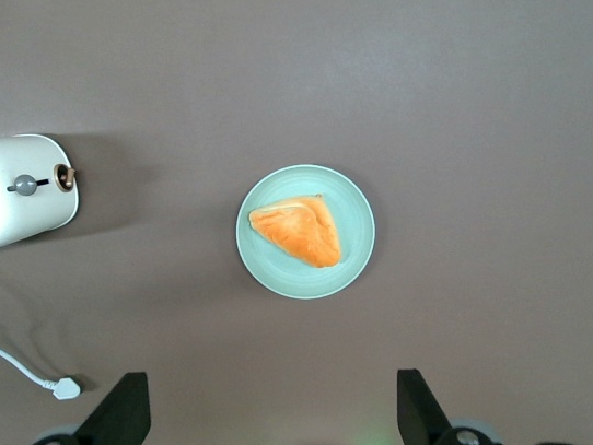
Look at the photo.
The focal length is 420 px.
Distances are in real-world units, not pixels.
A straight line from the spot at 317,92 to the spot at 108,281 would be 42.6 cm long.
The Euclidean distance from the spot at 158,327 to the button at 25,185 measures 29.5 cm.
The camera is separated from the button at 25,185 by 47.8 cm.
